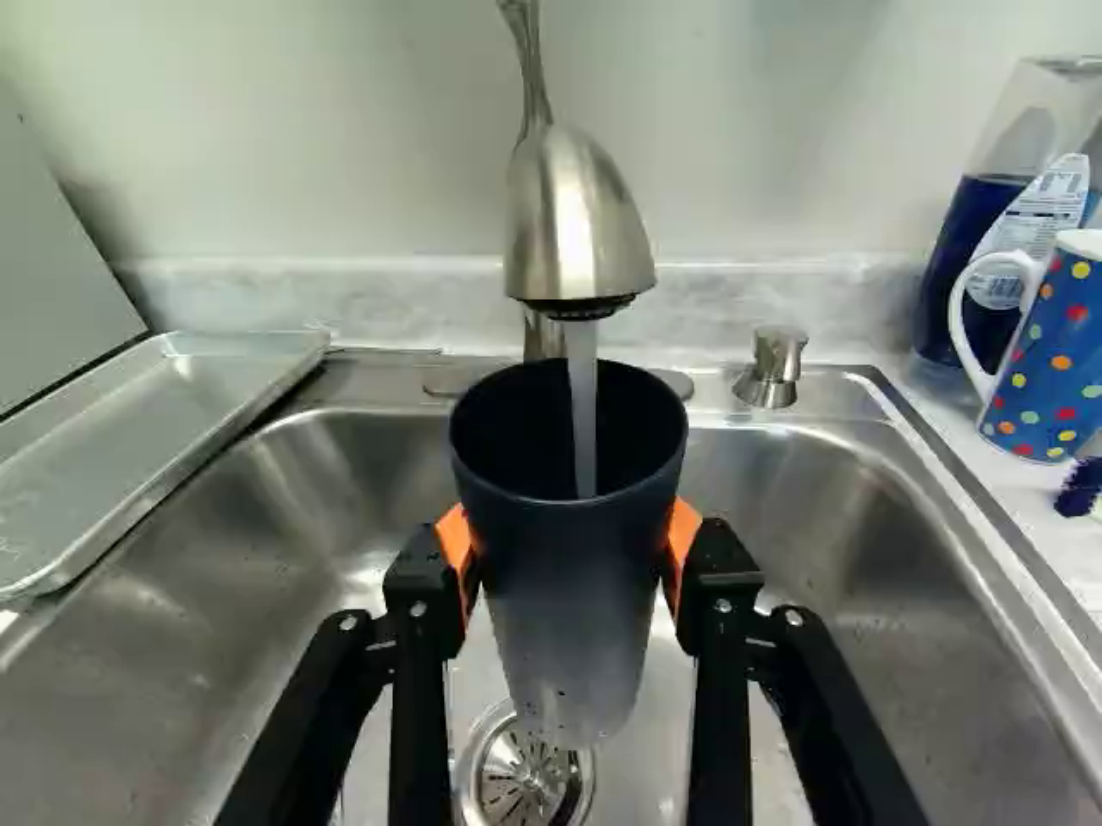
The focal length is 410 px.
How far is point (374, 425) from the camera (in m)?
0.397
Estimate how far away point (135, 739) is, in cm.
26.6
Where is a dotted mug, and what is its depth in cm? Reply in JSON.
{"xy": [1042, 396], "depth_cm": 28.1}
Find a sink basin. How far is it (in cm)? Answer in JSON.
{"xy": [143, 678], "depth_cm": 27.3}
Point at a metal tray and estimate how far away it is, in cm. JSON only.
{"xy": [97, 451], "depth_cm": 35.6}
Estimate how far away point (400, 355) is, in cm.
47.2
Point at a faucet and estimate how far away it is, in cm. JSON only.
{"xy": [767, 382], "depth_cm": 36.7}
